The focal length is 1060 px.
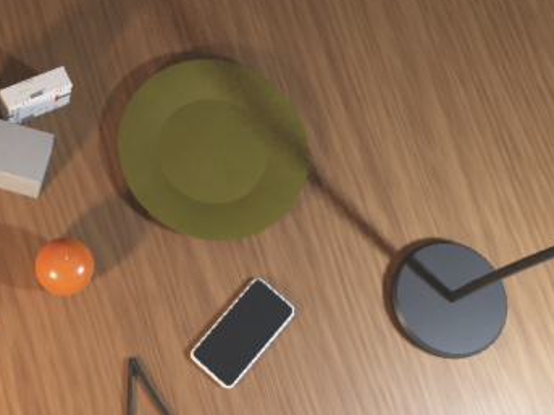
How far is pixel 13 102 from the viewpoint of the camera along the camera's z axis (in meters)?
1.341

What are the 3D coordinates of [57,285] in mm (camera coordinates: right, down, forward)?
(-271, 96, 1297)

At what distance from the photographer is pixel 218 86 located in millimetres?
1484

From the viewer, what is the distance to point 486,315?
1.472 metres

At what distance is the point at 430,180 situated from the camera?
5.029ft

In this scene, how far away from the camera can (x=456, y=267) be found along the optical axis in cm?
148.2

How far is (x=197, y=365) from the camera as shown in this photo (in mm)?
1367

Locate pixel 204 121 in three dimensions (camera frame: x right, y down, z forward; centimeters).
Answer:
(-10.0, -11.8, 146.8)

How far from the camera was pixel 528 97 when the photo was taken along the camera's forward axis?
1614 millimetres

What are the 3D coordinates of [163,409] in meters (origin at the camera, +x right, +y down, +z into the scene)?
(-0.141, 0.254, 1.333)

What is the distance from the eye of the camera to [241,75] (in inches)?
58.79

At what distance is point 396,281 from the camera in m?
1.455
